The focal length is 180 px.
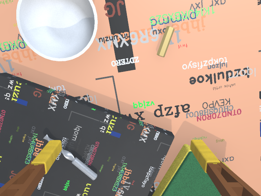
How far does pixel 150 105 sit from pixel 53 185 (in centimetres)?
16.2

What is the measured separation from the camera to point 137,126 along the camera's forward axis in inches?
8.80

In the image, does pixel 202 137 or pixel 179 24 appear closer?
pixel 179 24

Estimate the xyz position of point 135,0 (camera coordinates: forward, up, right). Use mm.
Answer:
(208, 109, 5)

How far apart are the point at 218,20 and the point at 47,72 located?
0.211 m

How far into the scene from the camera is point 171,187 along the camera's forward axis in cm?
22.9

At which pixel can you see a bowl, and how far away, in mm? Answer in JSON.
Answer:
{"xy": [57, 26], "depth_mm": 208}

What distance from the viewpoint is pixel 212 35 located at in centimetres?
21.9

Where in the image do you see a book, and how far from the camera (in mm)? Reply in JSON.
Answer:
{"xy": [82, 134], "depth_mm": 224}

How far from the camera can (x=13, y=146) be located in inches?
8.82

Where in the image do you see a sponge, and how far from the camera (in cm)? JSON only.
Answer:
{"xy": [186, 177], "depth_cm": 22.7}

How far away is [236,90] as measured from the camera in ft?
0.767

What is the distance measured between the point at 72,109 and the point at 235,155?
8.88 inches

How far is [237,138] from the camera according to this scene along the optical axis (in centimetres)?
24.8

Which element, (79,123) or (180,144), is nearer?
(79,123)

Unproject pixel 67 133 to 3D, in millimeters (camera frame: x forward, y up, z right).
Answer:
(223, -43, -76)

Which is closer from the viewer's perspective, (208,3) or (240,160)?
(208,3)

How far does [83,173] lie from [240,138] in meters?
0.212

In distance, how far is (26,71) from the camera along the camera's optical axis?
0.221 m

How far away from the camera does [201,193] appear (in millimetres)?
232
